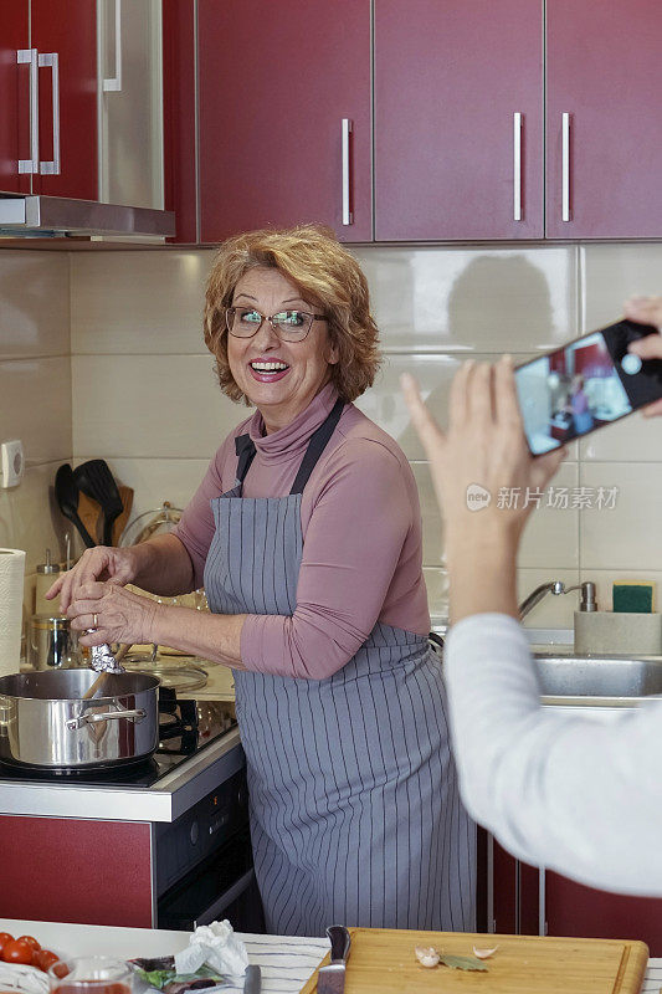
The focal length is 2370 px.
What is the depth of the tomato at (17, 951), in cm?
299.1
